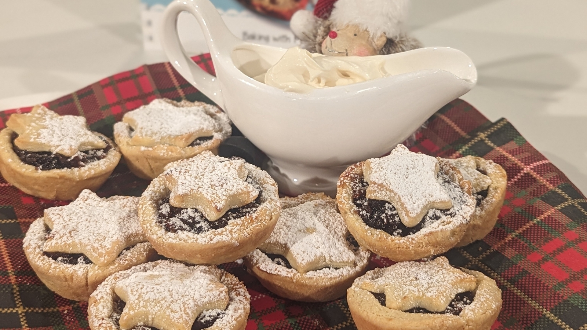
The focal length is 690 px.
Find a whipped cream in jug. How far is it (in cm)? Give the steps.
Position in the image: (321, 70)
Edge pixels: (255, 77), (385, 67)
Apparent size = sqrt((385 - 255)^2 + (77 - 67)^2) = 130 px
Actual size: about 7.1 cm
Depth = focal length * actual size / apparent size = 690 * 7.1 / 130 = 37.7 cm
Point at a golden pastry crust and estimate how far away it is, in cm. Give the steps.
Position in the image: (426, 321)
Edge pixels: (351, 313), (500, 308)
Apparent size = sqrt((500 - 351)^2 + (313 - 308)^2) = 149 px
Actual size: about 6.6 cm
Depth = focal length * actual size / apparent size = 690 * 6.6 / 149 = 30.6 cm
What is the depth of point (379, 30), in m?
0.414
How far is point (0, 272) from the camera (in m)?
0.339
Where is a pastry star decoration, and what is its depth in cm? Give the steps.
Position in the image: (421, 285)
Edge pixels: (361, 287), (475, 281)
Apparent size = sqrt((475 - 361)^2 + (287 - 281)^2) = 114 px
Actual size: about 5.3 cm
Depth = focal length * actual size / apparent size = 690 * 5.3 / 114 = 32.1 cm
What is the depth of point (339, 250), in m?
0.341
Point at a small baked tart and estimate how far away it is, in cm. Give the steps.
Position in the image: (209, 209)
Edge pixels: (139, 217), (278, 200)
Apparent size = sqrt((278 - 139)^2 + (217 - 200)^2) = 140 px
Actual size: about 6.7 cm
Depth = focal length * actual size / apparent size = 690 * 6.7 / 140 = 33.0 cm
